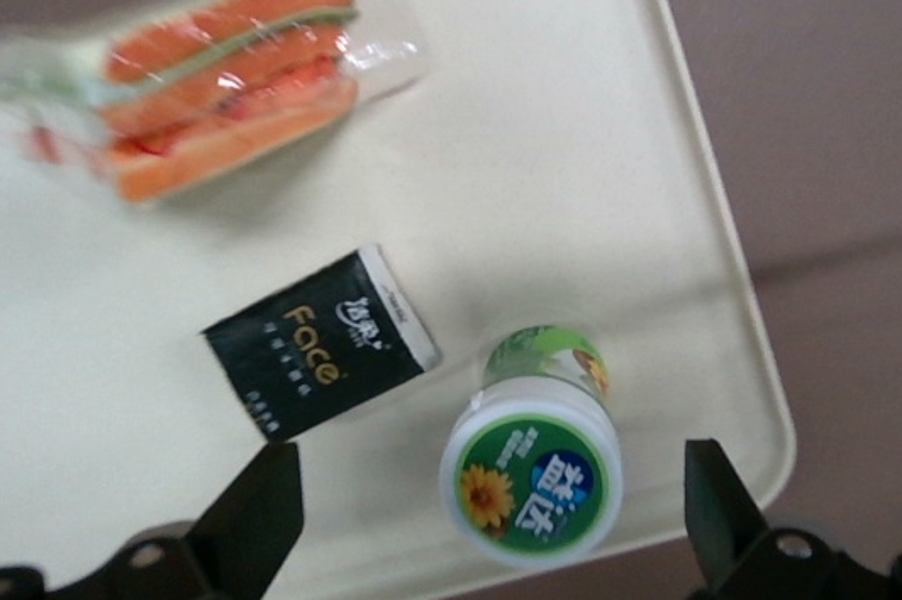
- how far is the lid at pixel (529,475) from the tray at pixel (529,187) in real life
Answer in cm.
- about 11.6 centimeters
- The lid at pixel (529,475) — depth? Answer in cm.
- about 18.6 centimeters
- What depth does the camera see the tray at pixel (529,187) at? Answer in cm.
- about 26.4 centimeters
